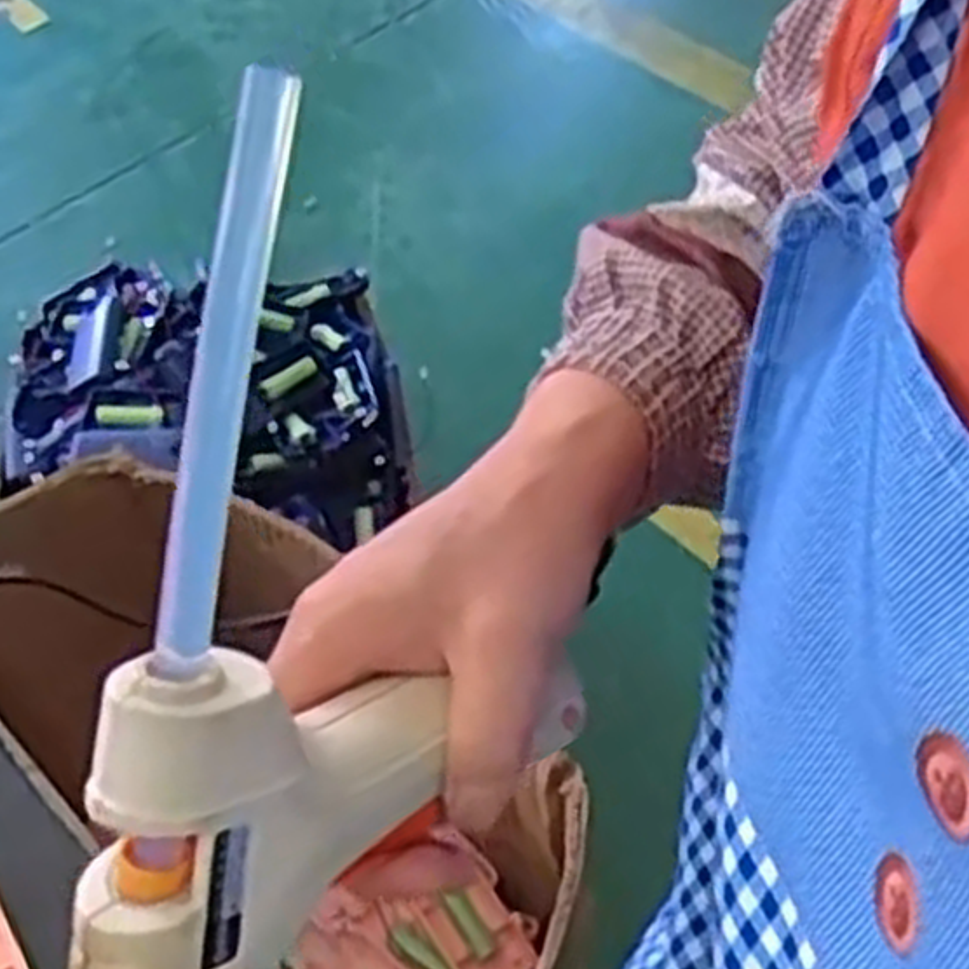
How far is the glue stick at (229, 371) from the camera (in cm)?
28.0
